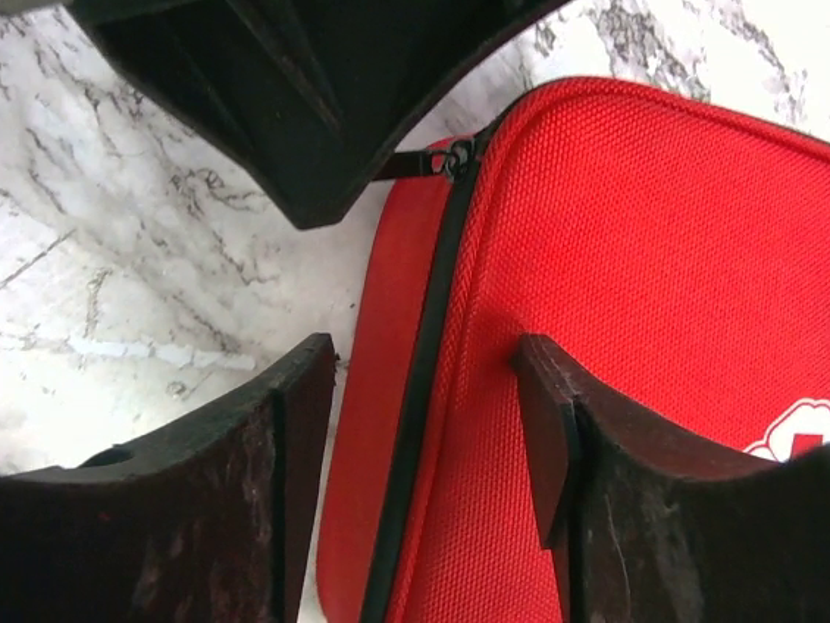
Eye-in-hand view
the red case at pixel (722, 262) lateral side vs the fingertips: Right.
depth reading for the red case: 16.8 cm.
